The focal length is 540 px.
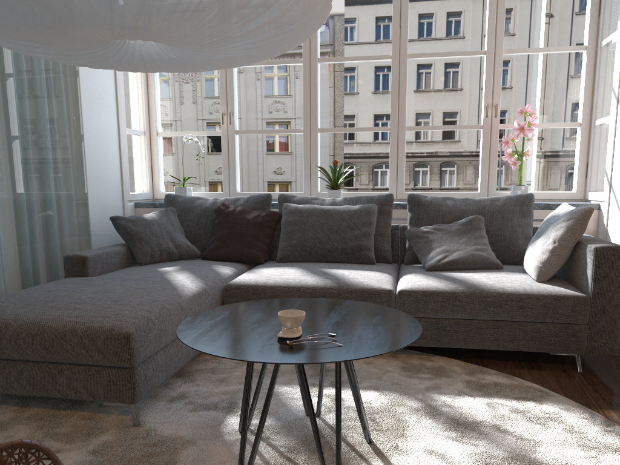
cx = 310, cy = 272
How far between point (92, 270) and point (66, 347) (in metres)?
1.14

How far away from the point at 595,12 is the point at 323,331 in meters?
3.45

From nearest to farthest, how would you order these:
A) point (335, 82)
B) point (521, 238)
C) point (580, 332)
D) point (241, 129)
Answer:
point (580, 332), point (521, 238), point (335, 82), point (241, 129)

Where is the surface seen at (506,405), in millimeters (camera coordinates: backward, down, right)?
(-2296, 571, 843)

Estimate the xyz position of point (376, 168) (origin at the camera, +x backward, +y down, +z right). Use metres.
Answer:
(-58.40, -11.36, 7.30)

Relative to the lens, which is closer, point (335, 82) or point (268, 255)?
point (268, 255)

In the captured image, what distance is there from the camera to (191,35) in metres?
1.80

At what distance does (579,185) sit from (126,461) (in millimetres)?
3617

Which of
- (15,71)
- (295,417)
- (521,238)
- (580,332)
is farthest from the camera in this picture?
(521,238)

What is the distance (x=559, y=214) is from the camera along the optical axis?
300 centimetres

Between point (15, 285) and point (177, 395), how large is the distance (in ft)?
4.31

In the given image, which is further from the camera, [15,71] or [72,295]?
[15,71]

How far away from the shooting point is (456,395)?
241 cm

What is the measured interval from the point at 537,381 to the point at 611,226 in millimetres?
1458

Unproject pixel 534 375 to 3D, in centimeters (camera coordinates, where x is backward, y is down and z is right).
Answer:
(-269, 52, 113)

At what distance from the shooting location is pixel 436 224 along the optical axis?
3466mm

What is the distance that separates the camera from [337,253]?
137 inches

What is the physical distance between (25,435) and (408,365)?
179 cm

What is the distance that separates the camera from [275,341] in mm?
1674

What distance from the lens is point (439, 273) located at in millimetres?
3102

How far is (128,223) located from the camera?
356cm

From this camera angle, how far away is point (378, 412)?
7.35ft
